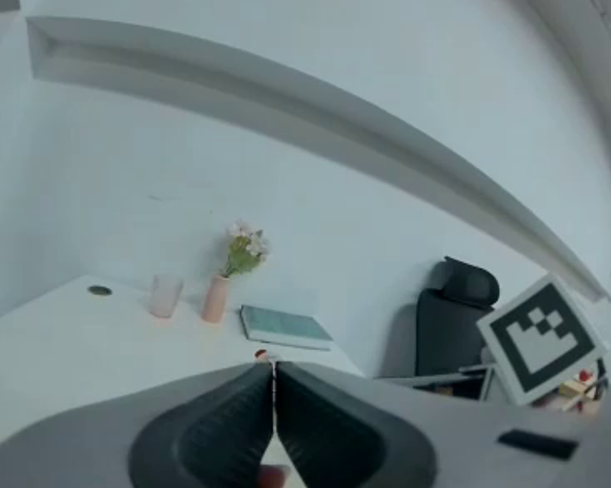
Input: Estimate the distance from the camera to the surface at <167, 50>.
Output: 55.3 centimetres
Input: What's the straight distance from the surface at <413, 398> over to the surface at <218, 363>?
Output: 49.0 centimetres
Input: How far is the surface at <303, 147> from the surface at <290, 283>?
Output: 44.6 centimetres
Input: what's the gap in depth from the surface at <165, 298> to the surface at <425, 115>
Output: 18.2 centimetres
Input: I'd like the distance from the camera to the surface at <413, 398>.
Output: 7.3 centimetres
Input: Report the depth value at the surface at <218, 363>.
Output: 46.9 centimetres
